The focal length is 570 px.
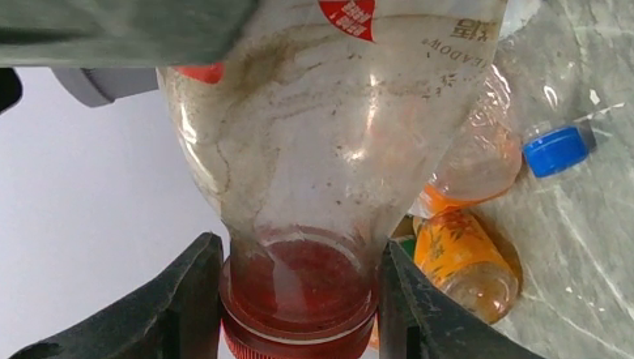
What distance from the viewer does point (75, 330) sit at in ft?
0.284

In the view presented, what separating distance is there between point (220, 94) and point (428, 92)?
0.112ft

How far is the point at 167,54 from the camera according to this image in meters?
0.063

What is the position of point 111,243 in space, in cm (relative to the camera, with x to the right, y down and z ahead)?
(-25.0, 7.8, 69.1)

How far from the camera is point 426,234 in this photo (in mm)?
461

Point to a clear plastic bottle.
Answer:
(339, 112)

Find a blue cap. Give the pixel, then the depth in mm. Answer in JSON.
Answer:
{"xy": [558, 149], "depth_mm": 293}

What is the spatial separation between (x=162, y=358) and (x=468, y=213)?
1.310ft

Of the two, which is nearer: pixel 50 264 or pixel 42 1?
pixel 42 1

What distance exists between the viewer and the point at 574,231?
33.8cm

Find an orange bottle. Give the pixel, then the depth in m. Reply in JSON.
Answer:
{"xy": [463, 256], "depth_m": 0.401}

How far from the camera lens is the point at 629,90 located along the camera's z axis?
0.893ft

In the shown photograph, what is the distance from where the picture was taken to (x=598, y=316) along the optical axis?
0.331 meters

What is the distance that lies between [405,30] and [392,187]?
30 millimetres

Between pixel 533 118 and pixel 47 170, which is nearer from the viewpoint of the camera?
pixel 533 118

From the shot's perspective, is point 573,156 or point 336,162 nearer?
point 336,162

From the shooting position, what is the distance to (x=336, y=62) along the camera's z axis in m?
0.087

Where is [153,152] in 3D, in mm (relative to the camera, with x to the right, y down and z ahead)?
(-204, -34, 709)

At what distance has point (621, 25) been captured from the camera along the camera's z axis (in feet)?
0.883

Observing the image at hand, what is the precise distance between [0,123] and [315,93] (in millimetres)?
707
